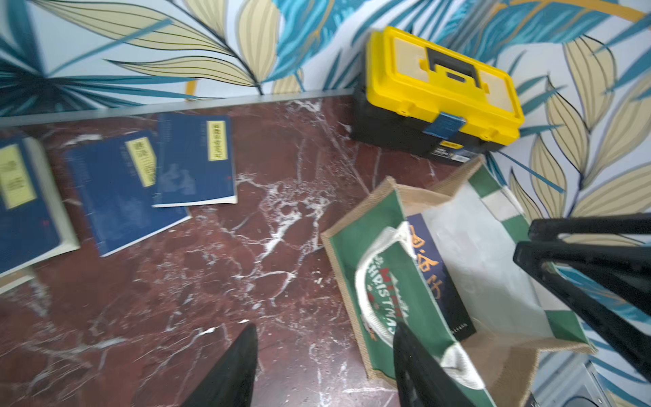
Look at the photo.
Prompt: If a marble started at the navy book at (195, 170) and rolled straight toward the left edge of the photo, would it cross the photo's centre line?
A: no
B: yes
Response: A

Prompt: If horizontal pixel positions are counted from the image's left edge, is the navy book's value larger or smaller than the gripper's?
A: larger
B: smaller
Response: B

